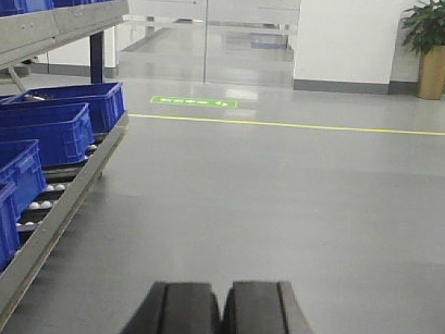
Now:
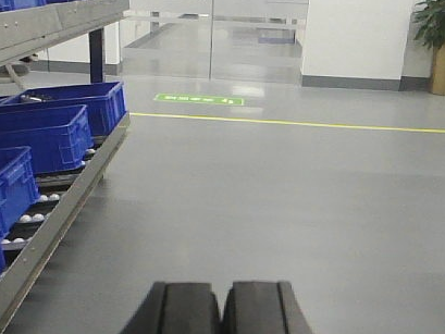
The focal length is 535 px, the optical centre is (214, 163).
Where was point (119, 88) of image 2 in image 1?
[118, 89]
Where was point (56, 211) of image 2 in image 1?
[62, 199]
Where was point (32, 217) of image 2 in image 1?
[40, 204]
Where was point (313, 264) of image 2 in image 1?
[302, 253]
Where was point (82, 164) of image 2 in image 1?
[84, 158]
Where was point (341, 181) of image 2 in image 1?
[329, 178]
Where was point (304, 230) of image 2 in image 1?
[293, 222]
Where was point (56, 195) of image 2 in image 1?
[61, 185]
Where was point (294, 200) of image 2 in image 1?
[285, 196]
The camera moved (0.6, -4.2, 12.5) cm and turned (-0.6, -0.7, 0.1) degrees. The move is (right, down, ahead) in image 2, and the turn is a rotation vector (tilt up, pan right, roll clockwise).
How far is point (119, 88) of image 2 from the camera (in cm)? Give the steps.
Match in image 1: (118, 89)
Lens distortion: small
Corrected for the turn = (118, 89) rotated by (0.6, 0.7, -0.1) degrees = (124, 84)
Parallax in x = 124 - 119 = 5 px, too small to triangulate
Depth ~ 244.3 cm
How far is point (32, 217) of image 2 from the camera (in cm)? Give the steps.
Match in image 1: (40, 204)
Lens distortion: small
Corrected for the turn = (40, 204) rotated by (0.6, 0.7, -0.1) degrees = (47, 199)
Parallax in y = 199 - 217 = -18 px
Pixels from centre = 199 - 163 = 36 px
Depth = (focal length * move down - pixels from centre * move ahead) / parallax = (535 * (-4.2) - 36 * 12.5) / (-18) = (-2247 - 450) / (-18) = -2697 / (-18) = 149.8 cm
